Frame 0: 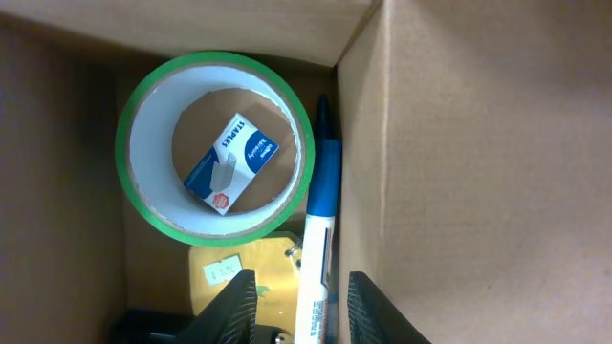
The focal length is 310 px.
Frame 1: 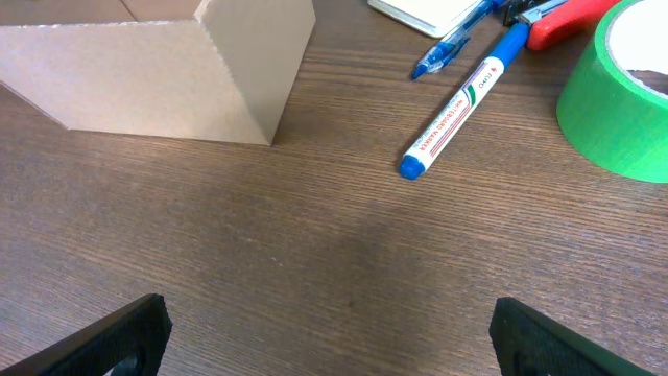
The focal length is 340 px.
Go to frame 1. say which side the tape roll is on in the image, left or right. Right.
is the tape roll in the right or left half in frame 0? Left.
